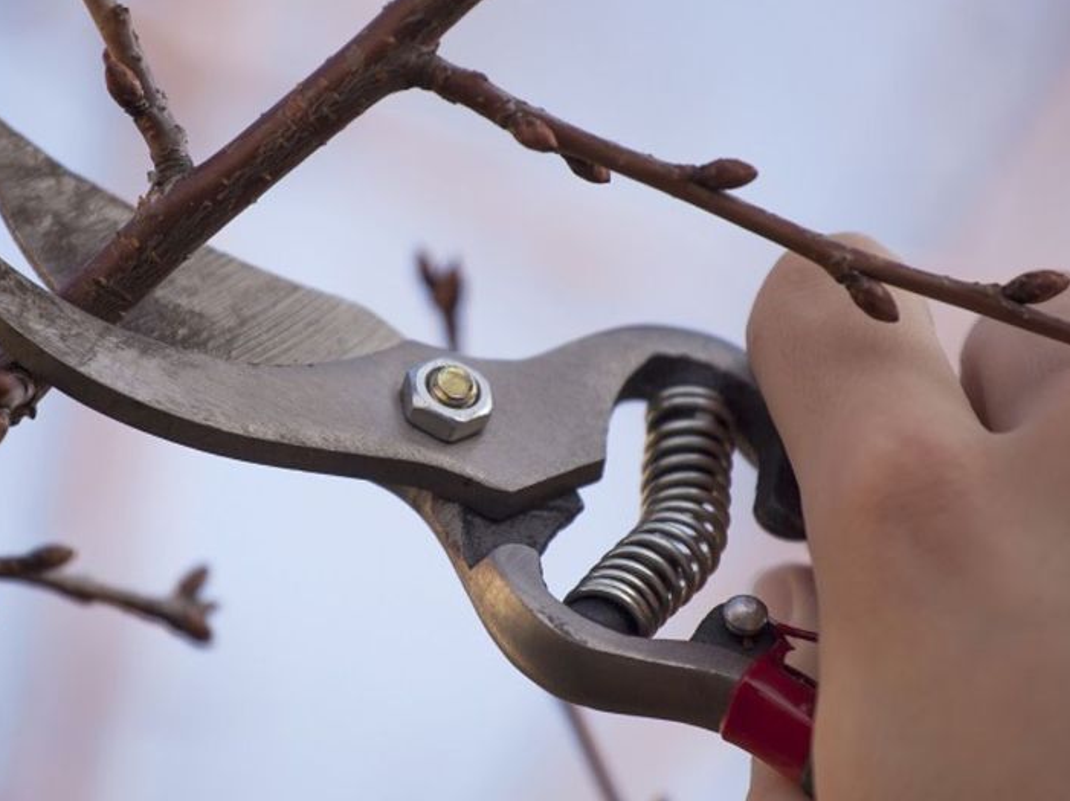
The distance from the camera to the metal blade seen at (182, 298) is 46.1 centimetres.
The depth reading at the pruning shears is 45.3 centimetres.
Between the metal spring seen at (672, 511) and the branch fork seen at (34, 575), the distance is 10.0 centimetres.
